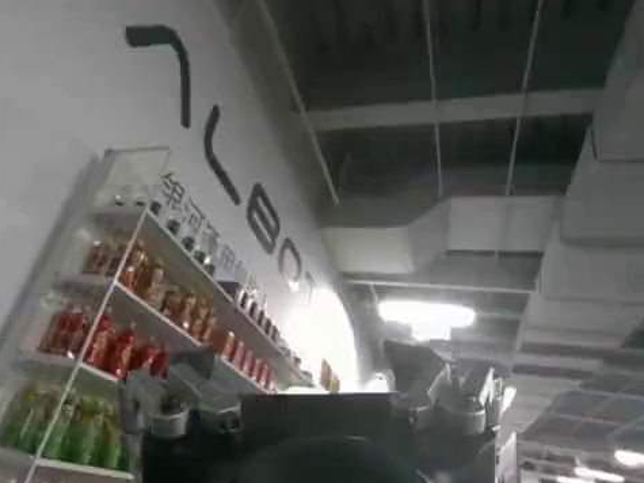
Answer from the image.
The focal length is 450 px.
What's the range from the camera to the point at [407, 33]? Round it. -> around 4.1 metres
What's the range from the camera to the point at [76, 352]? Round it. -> around 1.7 metres
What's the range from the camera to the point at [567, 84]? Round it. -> around 3.5 metres
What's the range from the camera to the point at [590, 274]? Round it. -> around 5.1 metres
